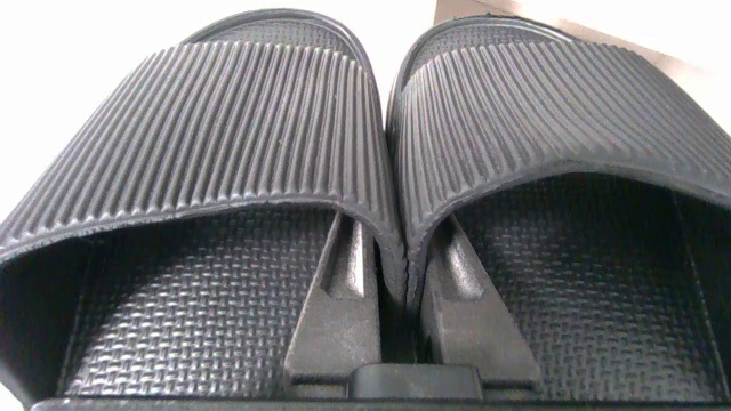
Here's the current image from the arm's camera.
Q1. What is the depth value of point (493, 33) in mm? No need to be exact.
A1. 148 millimeters

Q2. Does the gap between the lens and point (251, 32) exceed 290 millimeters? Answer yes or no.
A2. no

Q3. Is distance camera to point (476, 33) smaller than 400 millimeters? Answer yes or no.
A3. yes

